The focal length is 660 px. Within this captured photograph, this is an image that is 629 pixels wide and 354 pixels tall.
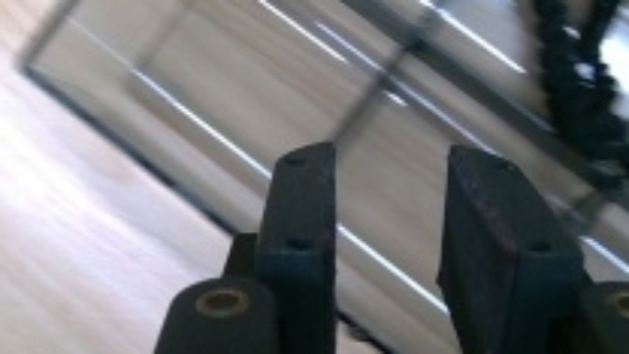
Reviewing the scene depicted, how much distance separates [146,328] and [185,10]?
89mm

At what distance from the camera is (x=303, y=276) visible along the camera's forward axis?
2.96 inches

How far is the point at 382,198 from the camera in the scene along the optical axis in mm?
177

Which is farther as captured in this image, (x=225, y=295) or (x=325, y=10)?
(x=325, y=10)

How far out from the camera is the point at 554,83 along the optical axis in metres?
0.15

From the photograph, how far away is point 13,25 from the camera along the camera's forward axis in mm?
190

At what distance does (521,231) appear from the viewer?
0.257 feet

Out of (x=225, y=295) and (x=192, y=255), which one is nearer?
(x=225, y=295)

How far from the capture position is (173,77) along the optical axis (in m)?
0.18

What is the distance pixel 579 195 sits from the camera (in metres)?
0.17

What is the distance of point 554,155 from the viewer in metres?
0.17

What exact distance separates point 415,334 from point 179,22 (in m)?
0.11

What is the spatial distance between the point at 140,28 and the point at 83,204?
52 mm

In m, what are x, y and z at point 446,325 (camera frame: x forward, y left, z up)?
(0.174, -0.035, -0.040)

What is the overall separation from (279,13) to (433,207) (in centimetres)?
6.8

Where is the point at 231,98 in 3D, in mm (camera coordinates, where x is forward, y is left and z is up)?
(182, 23, 22)

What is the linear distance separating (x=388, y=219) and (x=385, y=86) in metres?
0.04

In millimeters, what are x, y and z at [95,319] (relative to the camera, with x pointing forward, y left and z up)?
(183, 60, -39)

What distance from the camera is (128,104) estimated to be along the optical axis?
185 mm

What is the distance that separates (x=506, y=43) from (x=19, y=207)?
14.2 centimetres
